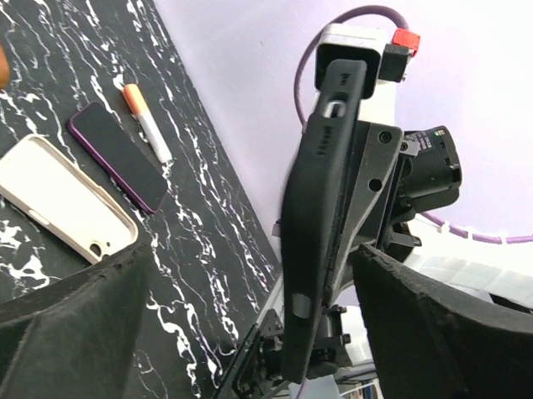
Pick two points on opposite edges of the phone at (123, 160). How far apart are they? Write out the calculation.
Real span: about 14.5 cm
Opposite edges: (79, 111), (161, 202)
Span in the image = sqrt((161 - 79)^2 + (202 - 111)^2) = 122 px
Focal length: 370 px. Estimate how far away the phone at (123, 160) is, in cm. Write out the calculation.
Distance = focal length * real span / span in the image = 370 * 14.5 / 122 = 44.0 cm
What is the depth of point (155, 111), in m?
0.571
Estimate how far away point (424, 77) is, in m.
0.648
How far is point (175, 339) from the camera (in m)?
0.425
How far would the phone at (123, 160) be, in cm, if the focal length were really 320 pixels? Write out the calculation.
Distance = focal length * real span / span in the image = 320 * 14.5 / 122 = 38.0 cm
